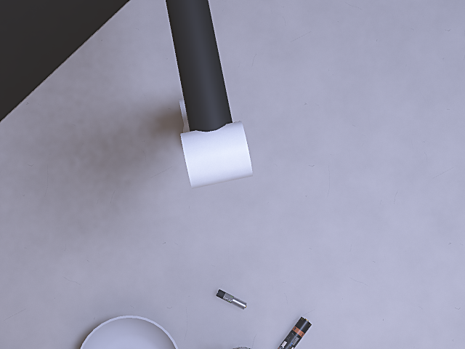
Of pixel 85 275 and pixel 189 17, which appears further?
pixel 85 275

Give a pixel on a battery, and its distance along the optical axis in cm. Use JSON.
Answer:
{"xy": [296, 334], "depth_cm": 124.6}

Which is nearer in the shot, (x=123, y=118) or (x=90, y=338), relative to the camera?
(x=90, y=338)

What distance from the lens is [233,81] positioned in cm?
132.2

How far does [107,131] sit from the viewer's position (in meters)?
1.311

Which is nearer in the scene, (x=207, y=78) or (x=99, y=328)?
(x=207, y=78)

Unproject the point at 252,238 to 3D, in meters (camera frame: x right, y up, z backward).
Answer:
(0.029, -0.092, -1.285)

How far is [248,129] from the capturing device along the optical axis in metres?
1.310

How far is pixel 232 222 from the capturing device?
1289 millimetres

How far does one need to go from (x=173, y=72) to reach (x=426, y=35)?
0.379 meters

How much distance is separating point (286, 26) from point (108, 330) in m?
0.511

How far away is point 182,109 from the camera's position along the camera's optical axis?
114.5cm

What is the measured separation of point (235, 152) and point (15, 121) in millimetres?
605

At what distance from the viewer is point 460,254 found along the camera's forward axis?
1280 millimetres

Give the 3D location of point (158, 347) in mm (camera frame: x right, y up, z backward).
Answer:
(-104, -242, -1253)

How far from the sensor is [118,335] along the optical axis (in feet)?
4.113

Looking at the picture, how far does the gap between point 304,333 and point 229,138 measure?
1.711ft

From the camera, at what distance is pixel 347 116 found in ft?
4.305
